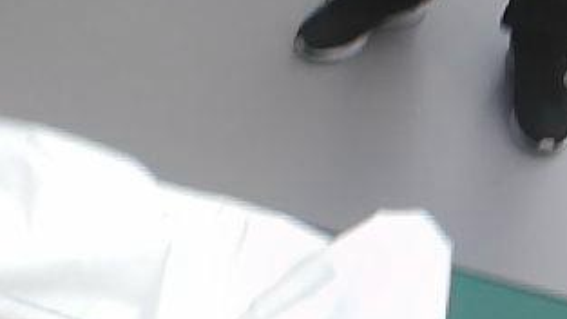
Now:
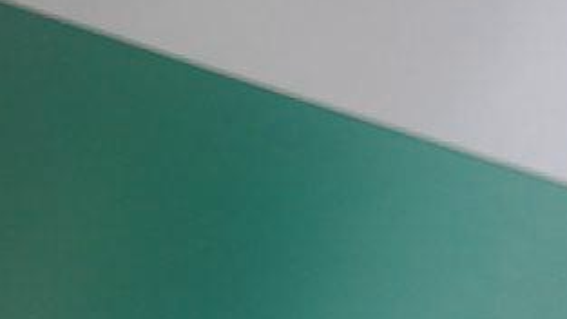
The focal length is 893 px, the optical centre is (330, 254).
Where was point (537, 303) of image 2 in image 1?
out of view
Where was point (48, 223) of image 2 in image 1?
out of view
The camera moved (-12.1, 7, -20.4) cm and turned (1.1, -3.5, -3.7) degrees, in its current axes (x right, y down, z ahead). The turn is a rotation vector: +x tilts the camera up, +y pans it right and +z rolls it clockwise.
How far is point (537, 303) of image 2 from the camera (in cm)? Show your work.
Match in image 1: out of view, so can't triangulate
Estimated depth ≈ 59.0 cm
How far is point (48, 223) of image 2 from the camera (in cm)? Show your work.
Match in image 1: out of view, so can't triangulate
Estimated depth ≈ 62.8 cm
